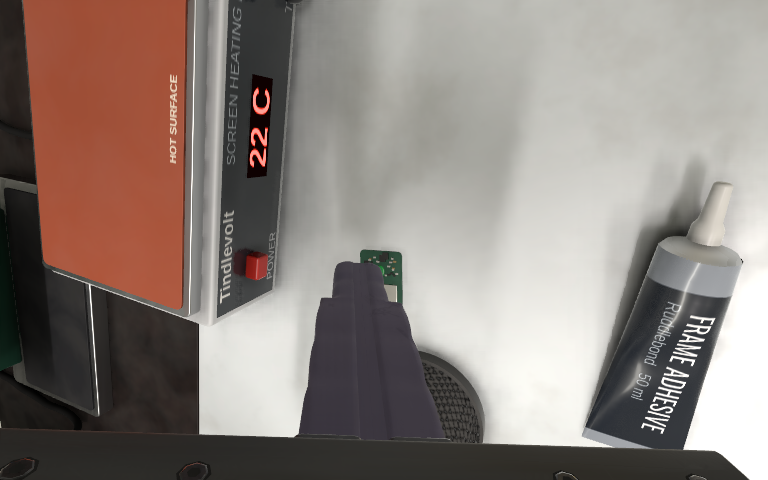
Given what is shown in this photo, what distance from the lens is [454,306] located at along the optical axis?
242mm

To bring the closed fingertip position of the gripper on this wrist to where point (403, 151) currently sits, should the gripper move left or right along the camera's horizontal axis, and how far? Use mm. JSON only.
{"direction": "right", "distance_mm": 24}

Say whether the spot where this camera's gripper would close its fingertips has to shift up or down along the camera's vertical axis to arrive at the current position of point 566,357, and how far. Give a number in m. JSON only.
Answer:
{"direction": "down", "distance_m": 0.039}

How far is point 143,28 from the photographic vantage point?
19.1 centimetres

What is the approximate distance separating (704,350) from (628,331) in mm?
30

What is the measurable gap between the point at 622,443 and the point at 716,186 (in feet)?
0.45

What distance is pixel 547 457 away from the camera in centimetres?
7.5

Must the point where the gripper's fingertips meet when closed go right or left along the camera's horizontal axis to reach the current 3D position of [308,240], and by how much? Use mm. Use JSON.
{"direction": "left", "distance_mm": 34}

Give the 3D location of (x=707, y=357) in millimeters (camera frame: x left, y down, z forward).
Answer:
(-143, 52, 191)

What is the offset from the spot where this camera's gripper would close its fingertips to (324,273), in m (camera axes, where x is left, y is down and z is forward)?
(0.024, -0.001, 0.061)

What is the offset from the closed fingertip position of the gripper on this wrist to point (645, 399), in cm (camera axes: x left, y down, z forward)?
(-13.9, 5.5, 0.0)

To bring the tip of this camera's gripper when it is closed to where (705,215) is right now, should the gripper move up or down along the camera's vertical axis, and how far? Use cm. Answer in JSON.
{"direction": "up", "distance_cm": 3.2}

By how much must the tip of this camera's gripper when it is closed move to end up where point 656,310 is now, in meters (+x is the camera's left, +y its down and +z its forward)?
(-0.133, 0.009, -0.018)

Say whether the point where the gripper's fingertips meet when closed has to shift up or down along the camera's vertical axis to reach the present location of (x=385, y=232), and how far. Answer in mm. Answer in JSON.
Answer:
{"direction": "up", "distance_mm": 26}

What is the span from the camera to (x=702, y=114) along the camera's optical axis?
0.18 metres

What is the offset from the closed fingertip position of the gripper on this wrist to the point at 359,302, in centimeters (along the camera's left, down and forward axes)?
(-0.4, 0.1, -4.8)

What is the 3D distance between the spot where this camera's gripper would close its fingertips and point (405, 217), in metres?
0.06

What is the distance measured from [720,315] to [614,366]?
0.167 ft

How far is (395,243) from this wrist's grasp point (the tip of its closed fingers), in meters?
0.05

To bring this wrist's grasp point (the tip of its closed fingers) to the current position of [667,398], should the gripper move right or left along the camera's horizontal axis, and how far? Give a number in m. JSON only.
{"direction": "right", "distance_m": 0.147}
